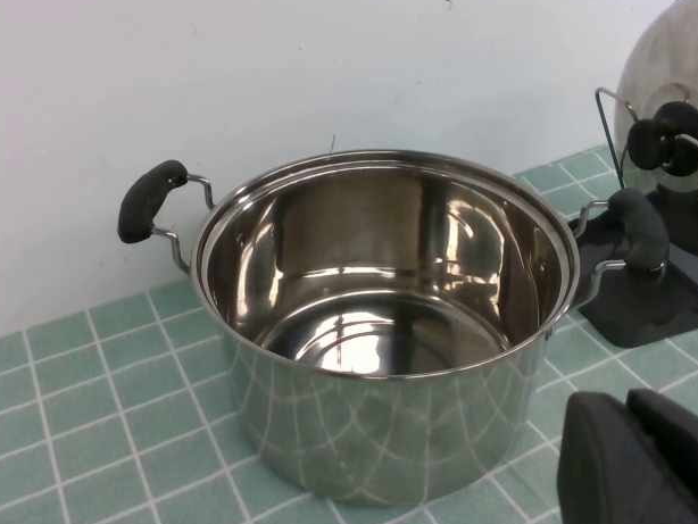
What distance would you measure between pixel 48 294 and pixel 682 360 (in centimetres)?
48.2

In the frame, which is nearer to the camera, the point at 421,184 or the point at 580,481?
the point at 580,481

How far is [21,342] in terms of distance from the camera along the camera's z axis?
0.540 metres

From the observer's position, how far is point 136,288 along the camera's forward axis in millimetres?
582

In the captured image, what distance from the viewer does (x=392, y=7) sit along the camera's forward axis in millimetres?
546

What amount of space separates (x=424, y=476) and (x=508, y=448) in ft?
0.207

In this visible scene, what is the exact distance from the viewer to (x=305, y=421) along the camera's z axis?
1.215ft

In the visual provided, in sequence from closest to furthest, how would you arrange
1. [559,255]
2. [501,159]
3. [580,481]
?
1. [580,481]
2. [559,255]
3. [501,159]

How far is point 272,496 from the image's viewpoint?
424 millimetres

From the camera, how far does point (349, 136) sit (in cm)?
59.9

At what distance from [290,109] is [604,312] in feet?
0.970

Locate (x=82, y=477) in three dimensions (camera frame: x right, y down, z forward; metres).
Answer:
(-0.170, 0.138, 0.441)

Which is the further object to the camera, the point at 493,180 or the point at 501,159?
the point at 501,159

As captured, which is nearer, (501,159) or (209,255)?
(209,255)

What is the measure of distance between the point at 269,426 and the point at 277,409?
0.083 ft

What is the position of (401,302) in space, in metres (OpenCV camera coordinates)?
(0.042, 0.032, 0.543)

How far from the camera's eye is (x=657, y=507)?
0.077 meters

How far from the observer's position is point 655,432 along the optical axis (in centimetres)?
9.5

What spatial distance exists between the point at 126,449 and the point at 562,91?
0.516 meters

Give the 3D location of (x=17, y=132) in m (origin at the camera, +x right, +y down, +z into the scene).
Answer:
(-0.222, -0.087, 0.467)

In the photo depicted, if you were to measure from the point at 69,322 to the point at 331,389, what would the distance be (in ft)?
1.002

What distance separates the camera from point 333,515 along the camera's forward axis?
41.3 centimetres

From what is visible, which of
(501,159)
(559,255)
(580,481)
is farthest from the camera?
(501,159)
